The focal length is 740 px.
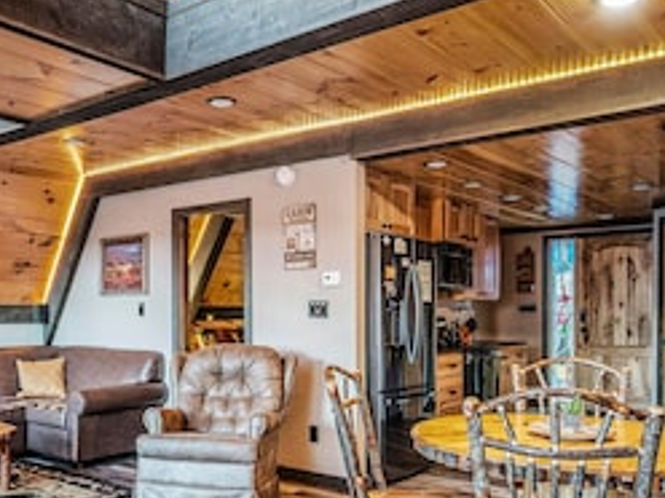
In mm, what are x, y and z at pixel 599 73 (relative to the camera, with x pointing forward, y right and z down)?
(3815, 1236, -823)

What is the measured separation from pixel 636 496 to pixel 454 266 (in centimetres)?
396

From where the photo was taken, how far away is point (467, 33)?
3.26 m

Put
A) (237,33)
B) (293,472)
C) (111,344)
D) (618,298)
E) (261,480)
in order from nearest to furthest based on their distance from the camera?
(237,33), (261,480), (293,472), (111,344), (618,298)

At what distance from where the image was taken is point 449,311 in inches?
255

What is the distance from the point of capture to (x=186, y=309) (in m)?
5.85

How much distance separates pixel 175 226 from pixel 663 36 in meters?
3.56

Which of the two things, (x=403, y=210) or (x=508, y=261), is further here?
(x=508, y=261)

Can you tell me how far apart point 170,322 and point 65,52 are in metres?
3.23

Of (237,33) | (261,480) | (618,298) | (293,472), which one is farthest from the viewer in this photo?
(618,298)

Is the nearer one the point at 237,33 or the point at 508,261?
the point at 237,33

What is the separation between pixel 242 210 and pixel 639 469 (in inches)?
144

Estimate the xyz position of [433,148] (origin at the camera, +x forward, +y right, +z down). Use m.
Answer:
(4.52, 0.55, -0.58)

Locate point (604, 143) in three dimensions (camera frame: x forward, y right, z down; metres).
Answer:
(4.57, 1.52, -0.59)

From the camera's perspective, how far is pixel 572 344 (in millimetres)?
8746

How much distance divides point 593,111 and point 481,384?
4.63 meters

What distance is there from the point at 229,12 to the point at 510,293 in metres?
6.79

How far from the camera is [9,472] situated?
4520 mm

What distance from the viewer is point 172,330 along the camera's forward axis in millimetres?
5728

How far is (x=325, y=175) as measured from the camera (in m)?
4.95

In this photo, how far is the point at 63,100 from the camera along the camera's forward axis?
359 centimetres

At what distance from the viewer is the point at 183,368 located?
484 cm
